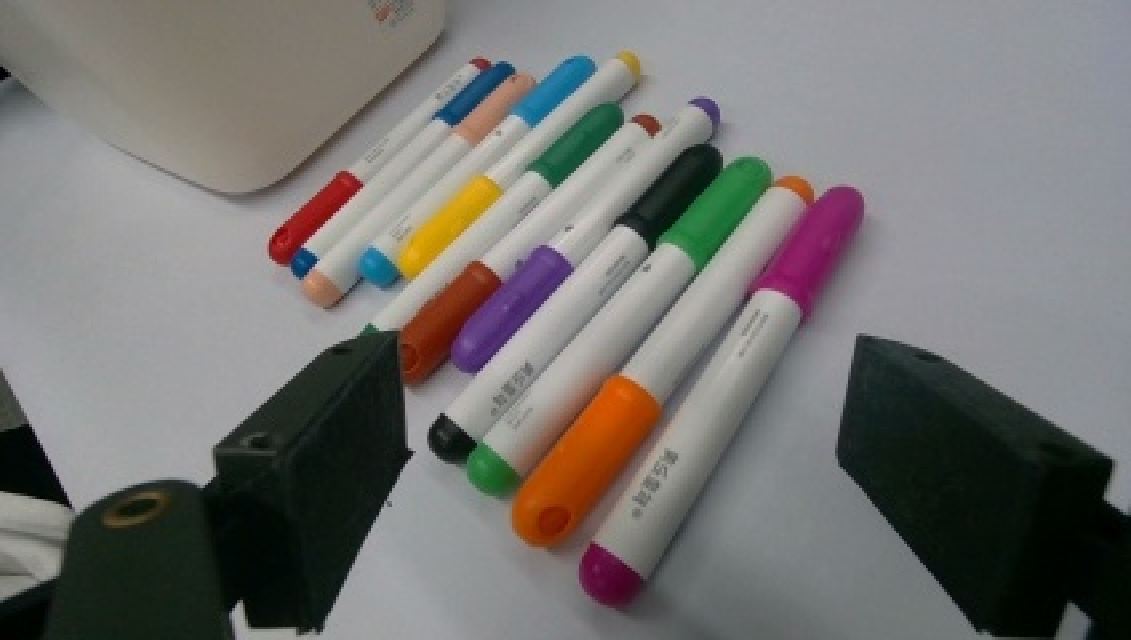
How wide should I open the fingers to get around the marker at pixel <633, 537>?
0.6 inches
